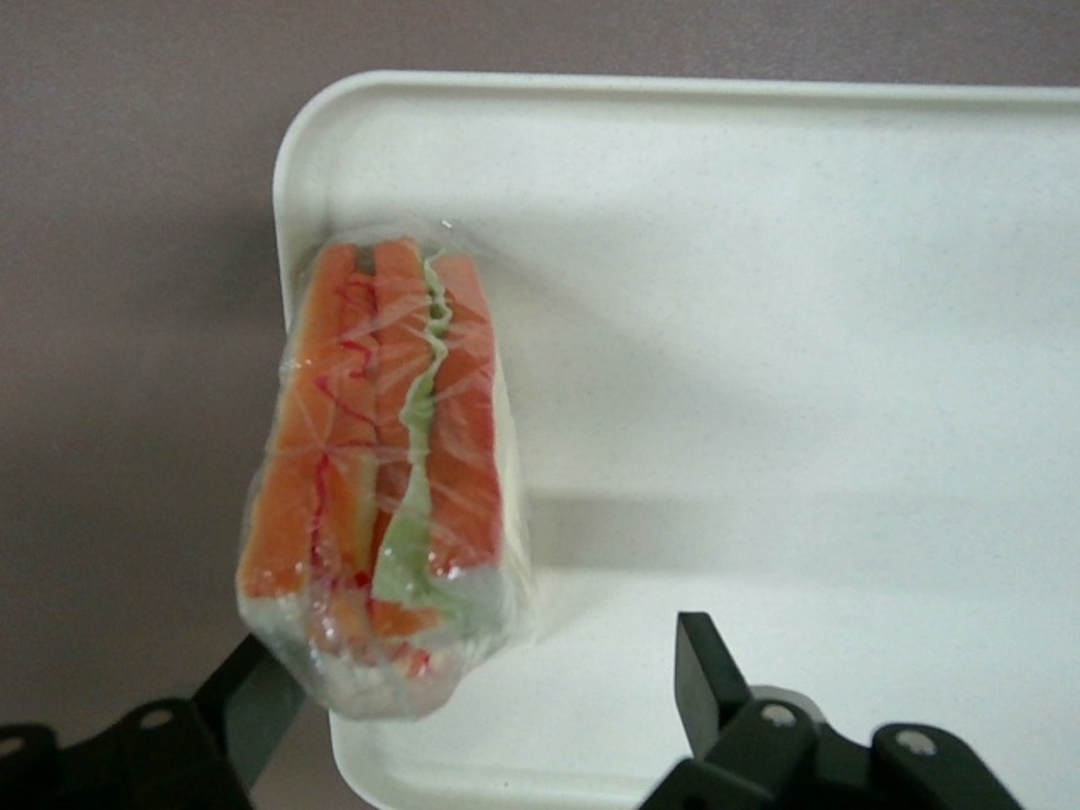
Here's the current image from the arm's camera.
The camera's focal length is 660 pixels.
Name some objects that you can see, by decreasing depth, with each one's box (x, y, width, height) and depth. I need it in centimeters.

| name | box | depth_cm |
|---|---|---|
| white plastic tray | [275, 73, 805, 737] | 19.9 |
| plastic wrapped sandwich | [236, 238, 292, 479] | 12.0 |

